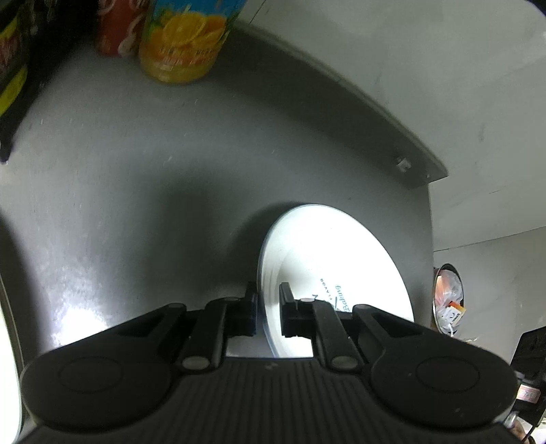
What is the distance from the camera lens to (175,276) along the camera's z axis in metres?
0.177

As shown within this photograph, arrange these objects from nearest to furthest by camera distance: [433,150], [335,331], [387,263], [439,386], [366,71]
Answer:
[439,386]
[335,331]
[387,263]
[366,71]
[433,150]

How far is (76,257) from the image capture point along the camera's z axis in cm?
14.3

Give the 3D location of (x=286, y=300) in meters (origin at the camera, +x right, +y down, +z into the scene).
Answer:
(0.008, 0.033, 0.116)

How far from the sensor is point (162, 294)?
0.556ft

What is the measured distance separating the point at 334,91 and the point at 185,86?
0.557 ft

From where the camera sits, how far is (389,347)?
62 mm

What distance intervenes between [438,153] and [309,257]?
32.7 centimetres

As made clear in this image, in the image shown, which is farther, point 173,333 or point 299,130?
point 299,130

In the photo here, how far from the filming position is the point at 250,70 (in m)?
0.250

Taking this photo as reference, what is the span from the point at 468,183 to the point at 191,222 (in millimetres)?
509

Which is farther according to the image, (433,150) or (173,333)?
(433,150)

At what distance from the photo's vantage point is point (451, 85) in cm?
21.6

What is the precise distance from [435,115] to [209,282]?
1.139 ft

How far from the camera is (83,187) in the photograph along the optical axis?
153 mm

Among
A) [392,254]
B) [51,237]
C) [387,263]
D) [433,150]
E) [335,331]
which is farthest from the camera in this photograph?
[433,150]

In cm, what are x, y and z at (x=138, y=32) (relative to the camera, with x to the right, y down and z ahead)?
(-11.9, -17.8, 15.9)

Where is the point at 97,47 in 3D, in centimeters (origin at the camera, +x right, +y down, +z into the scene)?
(-16.7, -17.5, 15.8)

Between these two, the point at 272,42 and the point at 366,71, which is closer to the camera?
the point at 272,42

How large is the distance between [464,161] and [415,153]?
0.373ft

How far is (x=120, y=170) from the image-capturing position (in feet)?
0.557

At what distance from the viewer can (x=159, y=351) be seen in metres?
0.063

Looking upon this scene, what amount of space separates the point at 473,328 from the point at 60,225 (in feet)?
3.362
